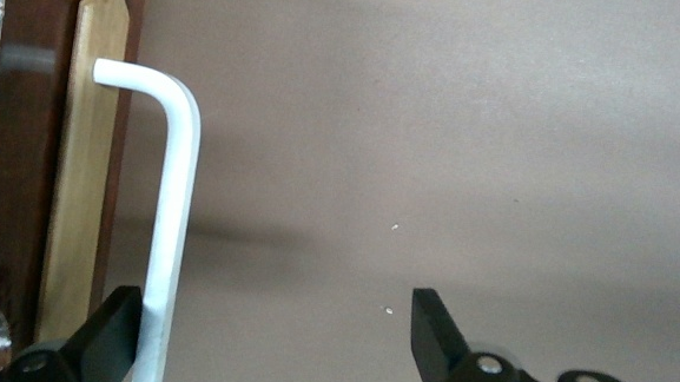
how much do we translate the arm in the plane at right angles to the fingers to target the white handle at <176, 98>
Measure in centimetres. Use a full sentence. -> Aligning the claw with the white handle at <176, 98> in the gripper frame takes 2.7 cm to the left and 7.7 cm up.
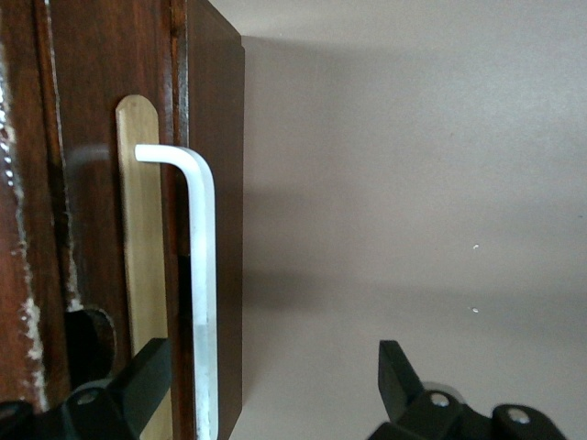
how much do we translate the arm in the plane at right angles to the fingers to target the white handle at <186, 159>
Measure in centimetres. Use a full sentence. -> Aligning the claw with the white handle at <186, 159> in the gripper frame takes 3.7 cm to the left and 9.0 cm up.
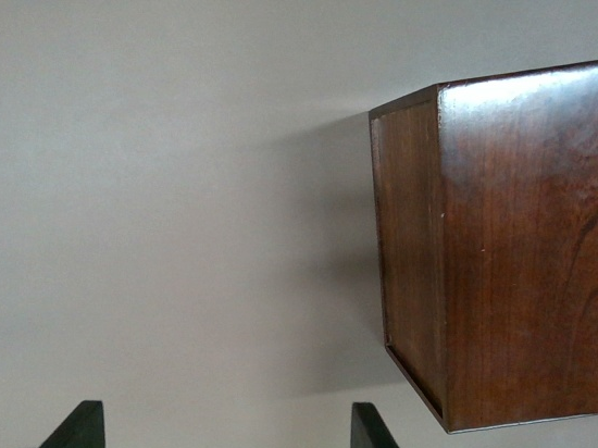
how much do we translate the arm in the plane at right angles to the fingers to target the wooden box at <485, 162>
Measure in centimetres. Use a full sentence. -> Aligning the claw with the wooden box at <485, 162> in the gripper frame takes 21.6 cm to the right and 13.5 cm up.
